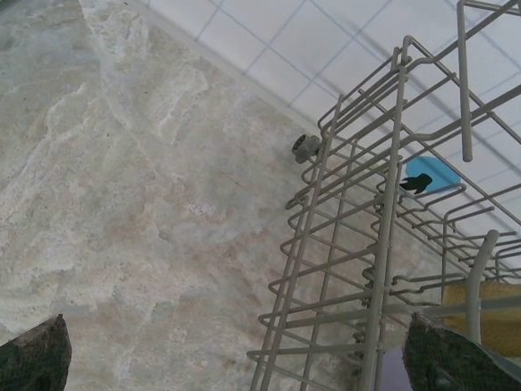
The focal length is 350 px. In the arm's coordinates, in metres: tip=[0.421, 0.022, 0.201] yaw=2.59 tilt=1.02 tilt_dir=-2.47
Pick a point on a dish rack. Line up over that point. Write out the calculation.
Dish rack: at (379, 253)
Where the gripper would land: (104, 364)
Error right in the picture ≈ 0.106 m
Error up in the picture ≈ 0.051 m
Picture right, in the arm's axes = (cos(yaw), sin(yaw)) = (cos(2.59), sin(2.59)) = (-0.852, 0.524)
Picture up, in the arm's axes = (-sin(yaw), cos(yaw)) = (-0.524, -0.852)
Move = error right × picture right + error up × picture up = 0.106 × (-0.852, 0.524) + 0.051 × (-0.524, -0.852) = (-0.117, 0.012) m
New position = tip + move = (0.421, 0.022) + (-0.117, 0.012) = (0.304, 0.034) m
Distance to move = √((-0.117)² + 0.012²) = 0.118 m
Lined up before moving (within 0.02 m)? 0.118 ≥ 0.02, so no
